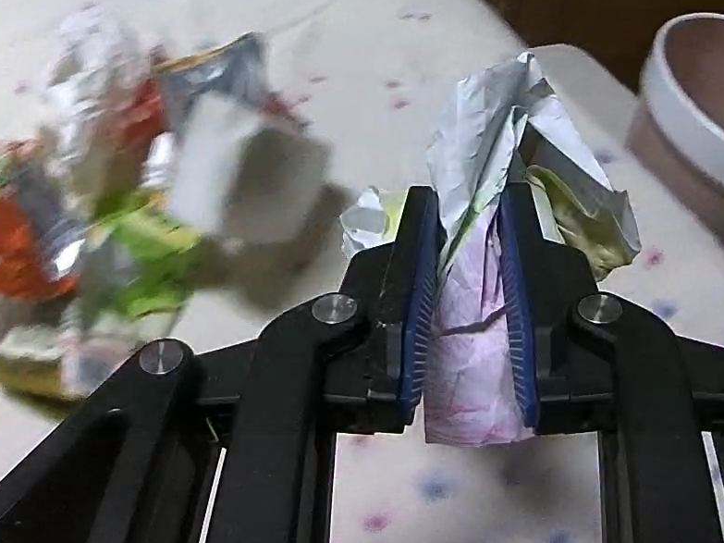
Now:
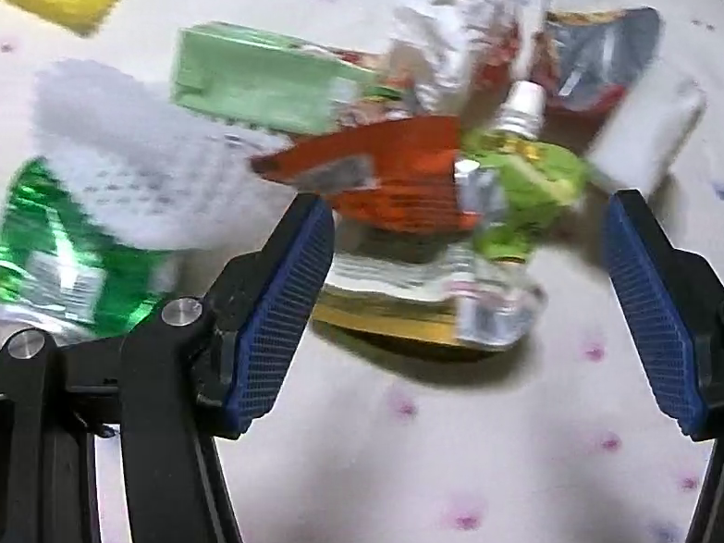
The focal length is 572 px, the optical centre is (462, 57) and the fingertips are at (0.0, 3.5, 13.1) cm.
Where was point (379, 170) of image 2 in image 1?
out of view
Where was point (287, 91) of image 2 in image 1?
out of view
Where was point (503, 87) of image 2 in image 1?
[147, 143]
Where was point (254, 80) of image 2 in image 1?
out of view
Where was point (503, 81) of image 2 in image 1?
[150, 137]
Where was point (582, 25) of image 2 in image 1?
[194, 67]
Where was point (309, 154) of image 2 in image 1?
out of view
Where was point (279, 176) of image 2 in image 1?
out of view
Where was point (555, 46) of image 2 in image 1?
[169, 96]
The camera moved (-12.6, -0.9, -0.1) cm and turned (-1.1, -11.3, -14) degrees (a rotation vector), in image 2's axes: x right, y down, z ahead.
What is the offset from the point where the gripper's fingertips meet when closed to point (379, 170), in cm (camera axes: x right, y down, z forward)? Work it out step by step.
Same point in image 1: out of view, so can't triangulate
Depth by eye ≈ 18.5 cm
Right of the camera = (x − centre x) × depth / focal length = (379 − 462) × 18.5 / 572 = -2.7 cm
Down from the camera = (y − centre y) × depth / focal length = (170 − 57) × 18.5 / 572 = 3.7 cm
Offset = (right, down, depth) − fingertips = (-2.7, 3.7, 18.5) − (0.0, 3.5, 13.1) = (-2.7, 0.2, 5.4) cm
Between the fingers? no
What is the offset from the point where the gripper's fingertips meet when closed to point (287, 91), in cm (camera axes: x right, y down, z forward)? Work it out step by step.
Same point in image 1: out of view, so can't triangulate
Depth by eye ≈ 22.1 cm
Right of the camera ≈ -7.0 cm
Down from the camera ≈ 1.3 cm
Offset = (right, down, depth) − fingertips = (-7.0, 1.3, 22.1) − (0.0, 3.5, 13.1) = (-7.0, -2.2, 9.0) cm
Between the fingers? no
